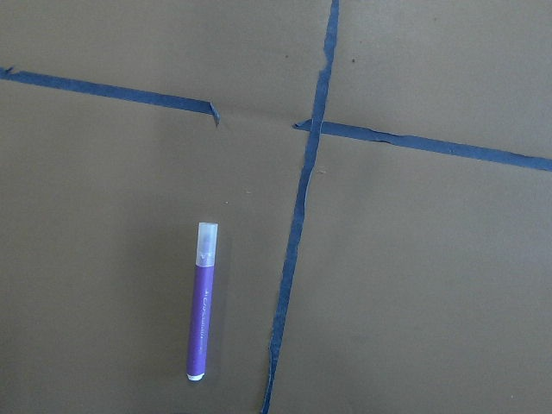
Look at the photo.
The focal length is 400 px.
Operator: Tell me how far into the scene the spot at pixel (158, 185) sits, measured from the camera. A rough figure will do.
Robot: That's 34 cm.
Operator: Tell me how far into the scene the spot at pixel (163, 230) sits, measured from the camera. A rough figure will do.
Robot: That's 34 cm.
Operator: Tell me how far into the scene the spot at pixel (517, 385) sits, measured from the camera. A rough figure will do.
Robot: That's 34 cm.
Operator: Tell me how far into the scene the spot at pixel (230, 313) sits, measured from the camera. A rough figure will do.
Robot: That's 34 cm.
Operator: Tell me how far into the scene the spot at pixel (335, 300) sits, measured from the camera. A rough figure will do.
Robot: That's 34 cm.
Operator: Tell me how far into the scene the spot at pixel (469, 267) sits, measured from the camera. A rough figure will do.
Robot: That's 33 cm.
Operator: distance camera the spot at pixel (298, 49)
A rough figure will do.
Robot: Depth: 33 cm.
